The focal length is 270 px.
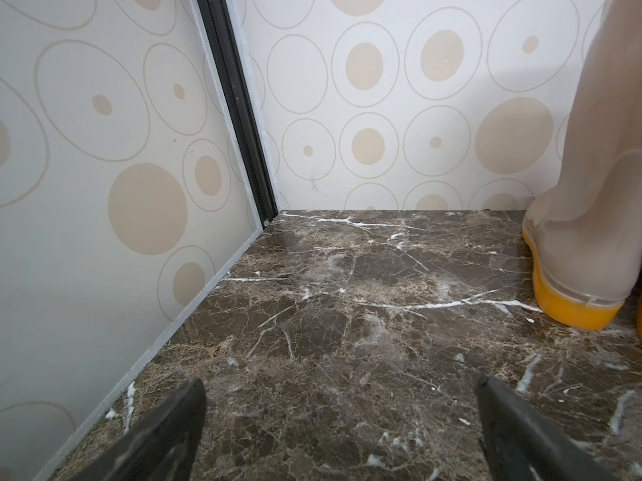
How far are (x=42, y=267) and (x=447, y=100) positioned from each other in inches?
20.09

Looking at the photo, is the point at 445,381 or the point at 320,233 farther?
the point at 320,233

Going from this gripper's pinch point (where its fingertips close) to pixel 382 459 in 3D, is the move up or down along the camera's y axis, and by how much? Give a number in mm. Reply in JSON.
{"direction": "down", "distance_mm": 86}

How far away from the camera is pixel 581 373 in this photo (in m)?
0.19

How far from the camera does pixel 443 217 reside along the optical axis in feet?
1.36

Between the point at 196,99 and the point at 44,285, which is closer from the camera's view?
the point at 44,285

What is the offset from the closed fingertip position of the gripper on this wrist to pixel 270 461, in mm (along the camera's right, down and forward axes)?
(-42, 93, 94)

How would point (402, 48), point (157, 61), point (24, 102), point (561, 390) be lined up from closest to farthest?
point (561, 390)
point (24, 102)
point (157, 61)
point (402, 48)

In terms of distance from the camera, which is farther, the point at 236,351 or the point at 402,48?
the point at 402,48

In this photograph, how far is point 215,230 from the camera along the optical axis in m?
0.45

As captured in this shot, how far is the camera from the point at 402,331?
25.5 cm

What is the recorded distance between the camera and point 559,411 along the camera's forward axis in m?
0.18

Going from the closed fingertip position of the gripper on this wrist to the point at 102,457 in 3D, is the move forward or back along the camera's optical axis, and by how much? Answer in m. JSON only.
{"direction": "back", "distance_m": 0.028}

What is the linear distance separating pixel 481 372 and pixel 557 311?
0.09m

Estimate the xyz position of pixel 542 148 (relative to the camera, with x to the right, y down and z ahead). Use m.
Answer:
(0.341, -0.132, 0.388)

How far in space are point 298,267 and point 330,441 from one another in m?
0.21

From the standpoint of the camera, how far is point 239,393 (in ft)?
0.77

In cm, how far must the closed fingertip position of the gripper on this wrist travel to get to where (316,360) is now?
16.1

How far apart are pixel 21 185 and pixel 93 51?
0.469ft

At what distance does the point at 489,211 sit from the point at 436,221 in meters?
0.09

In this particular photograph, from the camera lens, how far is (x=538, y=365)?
0.20m

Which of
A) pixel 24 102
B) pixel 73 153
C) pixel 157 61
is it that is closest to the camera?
pixel 24 102

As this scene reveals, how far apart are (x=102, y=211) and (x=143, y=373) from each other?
0.528ft

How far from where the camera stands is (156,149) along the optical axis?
354 mm

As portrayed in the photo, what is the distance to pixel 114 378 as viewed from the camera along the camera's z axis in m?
0.31

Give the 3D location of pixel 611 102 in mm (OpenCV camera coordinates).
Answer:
(190, -85, 161)

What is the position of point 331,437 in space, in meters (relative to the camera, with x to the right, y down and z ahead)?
(0.008, 0.132, 0.194)
